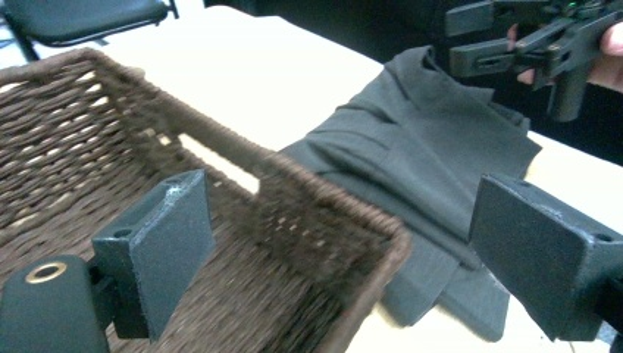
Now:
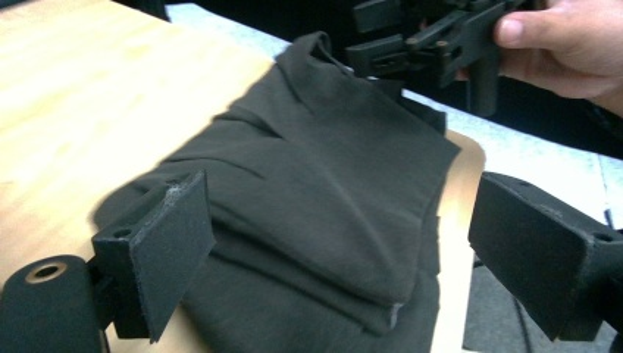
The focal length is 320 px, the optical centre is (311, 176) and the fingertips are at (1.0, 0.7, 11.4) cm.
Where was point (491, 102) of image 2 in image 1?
[574, 108]
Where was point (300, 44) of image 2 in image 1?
[411, 54]
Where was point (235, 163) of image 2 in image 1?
[367, 137]
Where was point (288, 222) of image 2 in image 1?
[411, 180]
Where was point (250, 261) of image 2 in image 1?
[382, 203]
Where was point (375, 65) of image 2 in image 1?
[479, 65]
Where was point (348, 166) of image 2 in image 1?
[447, 151]
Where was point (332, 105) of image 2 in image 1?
[435, 103]
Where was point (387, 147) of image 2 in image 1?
[478, 140]
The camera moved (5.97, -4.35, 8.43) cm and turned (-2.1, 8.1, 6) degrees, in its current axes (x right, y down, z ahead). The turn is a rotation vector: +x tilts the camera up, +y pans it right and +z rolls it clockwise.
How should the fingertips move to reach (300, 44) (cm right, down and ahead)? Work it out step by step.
Match in image 1: (411, 54)
Lens distortion: small
Corrected for the turn = (411, 54) rotated by (2.1, -8.1, -6) degrees = (351, 37)
Parallax in x = 351 - 300 = 51 px
Pixels from centre = 351 - 311 = 40 px
Depth = (focal length * move right - pixels from centre * move ahead) / parallax = (320 * 5.97 - 40 * 8.43) / 51 = (1910.4 - 337.2) / 51 = 1573.2 / 51 = 30.8 cm
Right of the camera = (x - centre x) * depth / focal length = (300 - 311) * 30.8 / 320 = -1.1 cm
Down from the camera = (y - centre y) * depth / focal length = (44 - 176) * 30.8 / 320 = -12.7 cm
Offset = (right, down, depth) - fingertips = (-1.1, -12.7, 30.8) - (1.0, 0.7, 11.4) = (-2.1, -13.4, 19.4) cm
Between the fingers? no
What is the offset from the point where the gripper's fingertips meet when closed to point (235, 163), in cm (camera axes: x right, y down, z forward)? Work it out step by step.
Match in image 1: (367, 137)
Lens distortion: small
Corrected for the turn = (367, 137) rotated by (2.1, -8.1, -6) degrees = (317, 122)
Parallax in x = 317 - 235 = 82 px
Pixels from centre = 317 - 311 = 6 px
Depth = (focal length * move right - pixels from centre * move ahead) / parallax = (320 * 5.97 - 6 * 8.43) / 82 = (1910.4 - 50.58) / 82 = 1859.82 / 82 = 22.7 cm
Right of the camera = (x - centre x) * depth / focal length = (235 - 311) * 22.7 / 320 = -5.4 cm
Down from the camera = (y - centre y) * depth / focal length = (163 - 176) * 22.7 / 320 = -0.9 cm
Offset = (right, down, depth) - fingertips = (-5.4, -0.9, 22.7) - (1.0, 0.7, 11.4) = (-6.4, -1.6, 11.3) cm
Between the fingers? no
